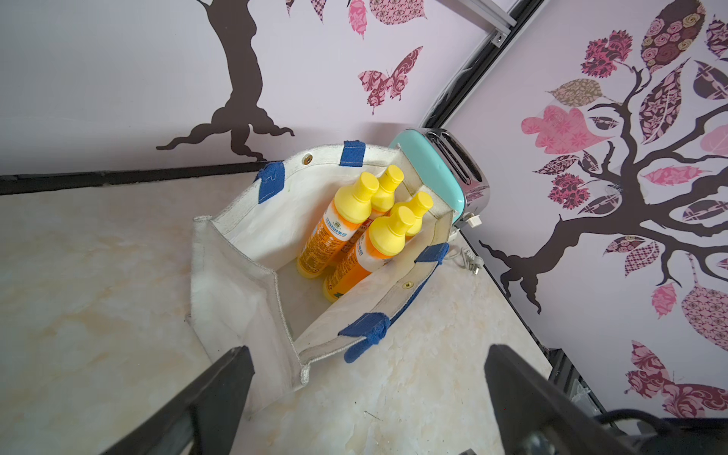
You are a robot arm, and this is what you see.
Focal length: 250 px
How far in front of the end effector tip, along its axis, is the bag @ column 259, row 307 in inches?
around 3.9 inches

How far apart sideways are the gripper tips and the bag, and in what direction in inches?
left by 3.6 inches

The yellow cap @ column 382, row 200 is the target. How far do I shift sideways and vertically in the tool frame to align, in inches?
right by 0.9 inches, then down by 2.3 inches

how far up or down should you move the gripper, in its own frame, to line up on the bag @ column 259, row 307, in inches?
down by 2.9 inches

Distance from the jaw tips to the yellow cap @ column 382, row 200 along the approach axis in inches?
around 11.1 inches

